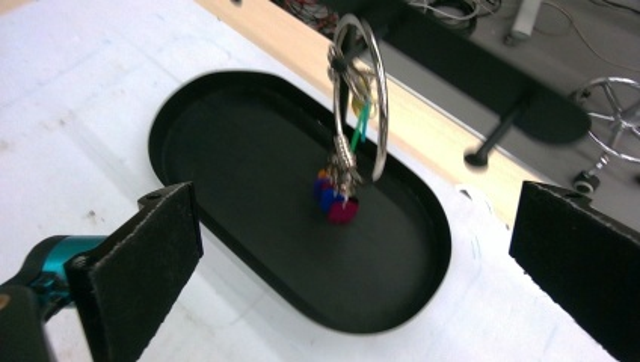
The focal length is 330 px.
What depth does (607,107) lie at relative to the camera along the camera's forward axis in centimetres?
112.6

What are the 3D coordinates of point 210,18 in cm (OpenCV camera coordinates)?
(-13.4, -19.9, 40.0)

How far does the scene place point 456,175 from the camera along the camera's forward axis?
0.34m

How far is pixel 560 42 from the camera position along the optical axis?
1.31m

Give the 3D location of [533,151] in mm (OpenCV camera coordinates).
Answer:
(726, -98, 1106)

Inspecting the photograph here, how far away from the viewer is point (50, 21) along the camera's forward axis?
15.51 inches

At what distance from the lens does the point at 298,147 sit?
0.33 meters

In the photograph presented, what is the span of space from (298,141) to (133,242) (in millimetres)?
273

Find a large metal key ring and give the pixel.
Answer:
[361, 97]

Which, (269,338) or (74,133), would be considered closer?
(269,338)

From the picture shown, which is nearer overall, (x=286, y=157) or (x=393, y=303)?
(x=393, y=303)

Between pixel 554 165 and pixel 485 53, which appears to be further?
pixel 554 165

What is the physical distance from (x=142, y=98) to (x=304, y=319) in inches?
11.00

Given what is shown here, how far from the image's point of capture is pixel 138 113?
341 millimetres

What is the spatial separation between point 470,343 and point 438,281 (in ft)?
0.19

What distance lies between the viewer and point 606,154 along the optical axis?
3.614ft

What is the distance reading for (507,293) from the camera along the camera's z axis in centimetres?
28.0

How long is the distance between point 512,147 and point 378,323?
41.96 inches
